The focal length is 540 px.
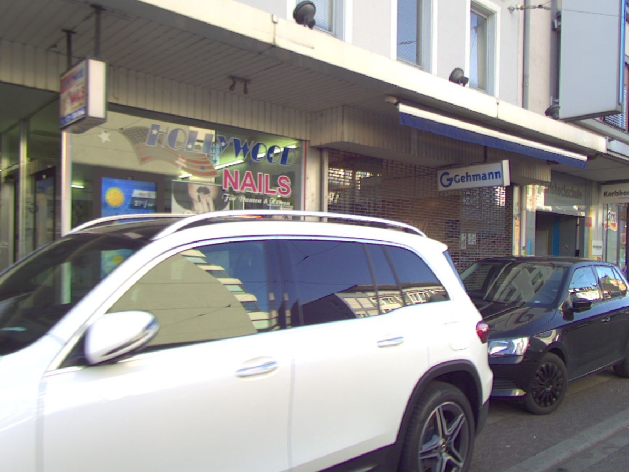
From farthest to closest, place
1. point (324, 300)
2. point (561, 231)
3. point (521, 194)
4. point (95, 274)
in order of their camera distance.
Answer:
point (561, 231) > point (521, 194) > point (324, 300) > point (95, 274)

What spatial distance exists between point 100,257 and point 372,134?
6275 millimetres

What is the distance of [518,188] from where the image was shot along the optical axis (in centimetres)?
1238

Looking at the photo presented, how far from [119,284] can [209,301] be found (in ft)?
4.10

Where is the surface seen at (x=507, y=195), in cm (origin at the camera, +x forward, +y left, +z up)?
(1246, -429, 85)

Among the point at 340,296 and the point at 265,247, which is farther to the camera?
the point at 340,296

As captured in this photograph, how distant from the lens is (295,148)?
8254 mm

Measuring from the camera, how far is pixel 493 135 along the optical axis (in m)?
8.54

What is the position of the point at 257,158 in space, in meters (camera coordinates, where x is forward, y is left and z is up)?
(7.53, 0.80, 1.03)

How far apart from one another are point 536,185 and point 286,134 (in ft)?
24.7

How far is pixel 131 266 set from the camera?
214 centimetres

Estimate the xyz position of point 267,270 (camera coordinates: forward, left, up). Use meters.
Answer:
(2.66, 0.23, -0.16)

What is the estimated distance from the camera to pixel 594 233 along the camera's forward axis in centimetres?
1517

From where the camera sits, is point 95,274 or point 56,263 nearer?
point 95,274

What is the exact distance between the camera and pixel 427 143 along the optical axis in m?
8.97

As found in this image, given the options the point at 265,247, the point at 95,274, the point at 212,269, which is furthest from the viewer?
the point at 265,247

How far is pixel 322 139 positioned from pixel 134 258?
603cm

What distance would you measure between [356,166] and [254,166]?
173cm

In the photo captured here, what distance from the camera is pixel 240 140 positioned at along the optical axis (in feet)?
23.9

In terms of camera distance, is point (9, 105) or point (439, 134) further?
point (439, 134)

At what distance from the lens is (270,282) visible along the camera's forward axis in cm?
262

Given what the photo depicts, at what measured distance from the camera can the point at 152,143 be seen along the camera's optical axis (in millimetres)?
6449

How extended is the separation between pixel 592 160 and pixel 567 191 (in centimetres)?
147
